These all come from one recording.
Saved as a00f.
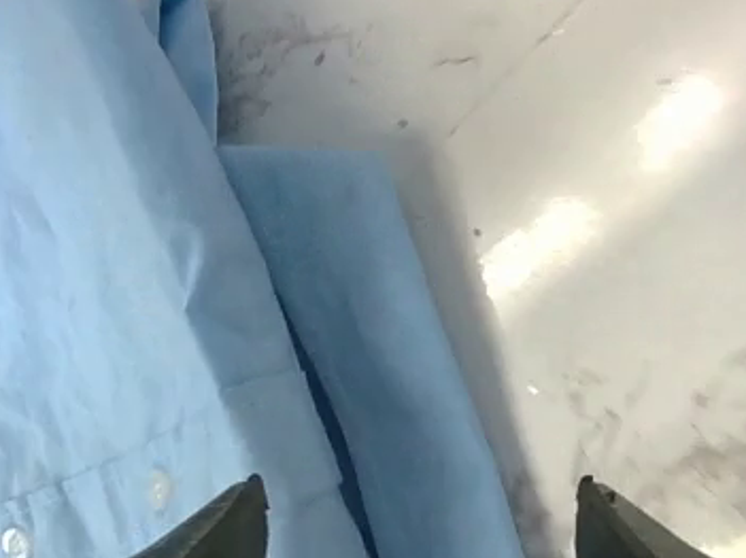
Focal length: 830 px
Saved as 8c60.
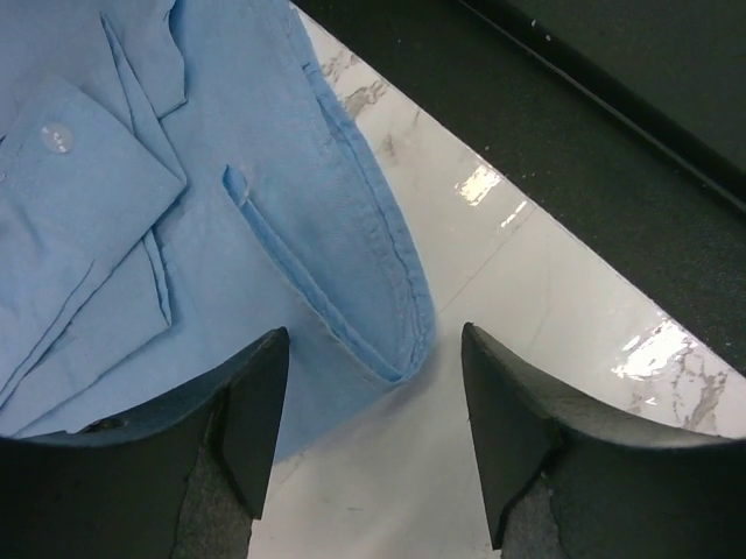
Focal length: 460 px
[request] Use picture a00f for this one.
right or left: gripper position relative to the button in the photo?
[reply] right
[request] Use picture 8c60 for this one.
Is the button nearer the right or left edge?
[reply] left
